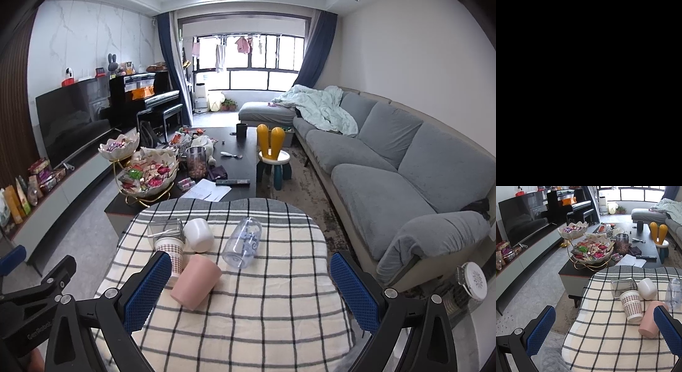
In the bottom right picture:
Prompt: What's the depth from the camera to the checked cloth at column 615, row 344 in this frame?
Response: It's 31.8 centimeters away.

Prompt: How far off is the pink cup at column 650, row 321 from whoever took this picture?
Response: The camera is 29.3 centimeters from the pink cup at column 650, row 321.

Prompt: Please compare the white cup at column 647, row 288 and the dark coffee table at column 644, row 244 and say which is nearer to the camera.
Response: That would be the white cup.

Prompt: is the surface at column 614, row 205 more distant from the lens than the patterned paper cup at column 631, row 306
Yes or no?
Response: yes

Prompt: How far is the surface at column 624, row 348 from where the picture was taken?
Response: Close to 30.2 centimeters.

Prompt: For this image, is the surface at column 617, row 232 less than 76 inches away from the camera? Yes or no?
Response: yes

